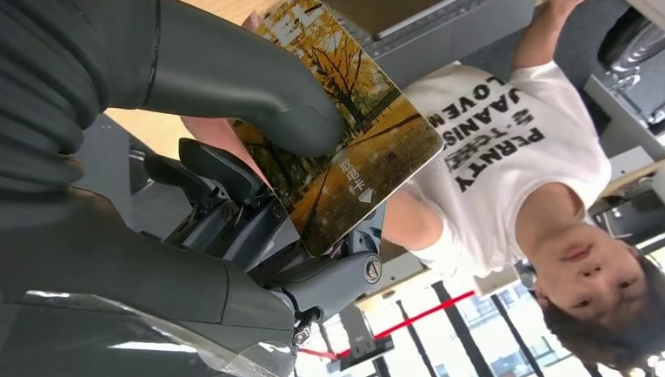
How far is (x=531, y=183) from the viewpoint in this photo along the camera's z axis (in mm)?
652

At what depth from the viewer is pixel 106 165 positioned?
3.960 ft

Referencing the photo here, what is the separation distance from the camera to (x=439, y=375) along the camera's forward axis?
15.825ft

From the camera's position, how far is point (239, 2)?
1.490 ft

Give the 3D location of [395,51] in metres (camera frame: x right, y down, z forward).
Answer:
(0.103, -0.221, 0.609)

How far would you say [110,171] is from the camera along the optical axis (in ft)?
3.983

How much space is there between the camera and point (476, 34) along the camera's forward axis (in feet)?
2.132

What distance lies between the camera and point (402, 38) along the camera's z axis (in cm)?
59.0

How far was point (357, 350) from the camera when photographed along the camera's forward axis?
3171 mm

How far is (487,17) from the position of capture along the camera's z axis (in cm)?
62.8
